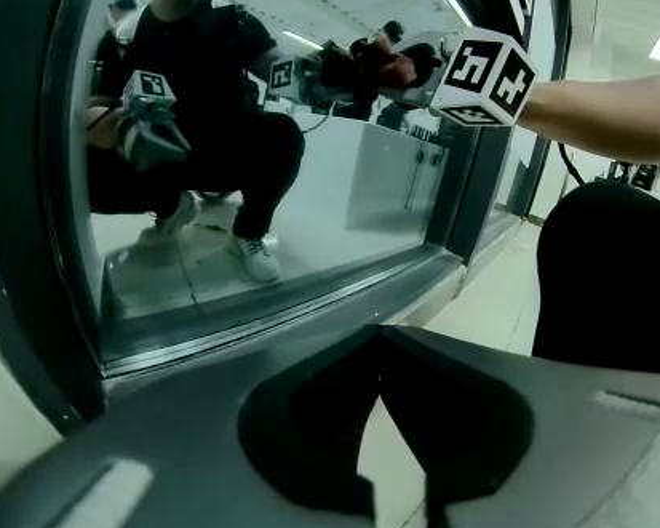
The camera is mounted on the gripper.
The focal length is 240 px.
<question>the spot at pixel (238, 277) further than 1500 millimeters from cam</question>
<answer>nope</answer>
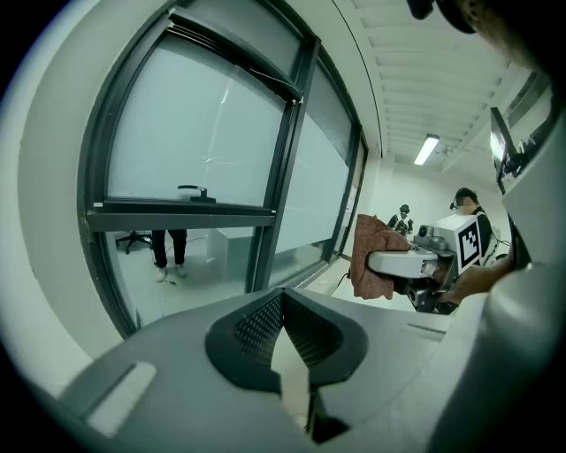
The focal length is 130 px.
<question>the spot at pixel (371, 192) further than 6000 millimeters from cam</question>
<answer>nope</answer>
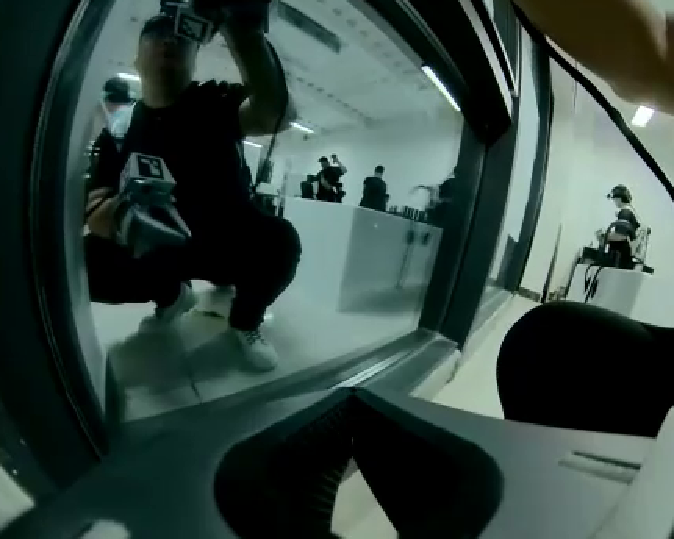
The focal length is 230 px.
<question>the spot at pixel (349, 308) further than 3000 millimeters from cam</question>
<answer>nope</answer>
